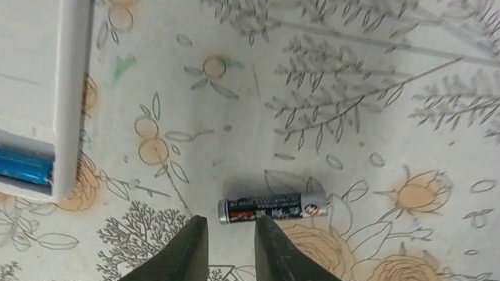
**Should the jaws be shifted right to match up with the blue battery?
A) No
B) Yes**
A) No

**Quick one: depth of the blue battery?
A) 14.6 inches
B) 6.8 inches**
B) 6.8 inches

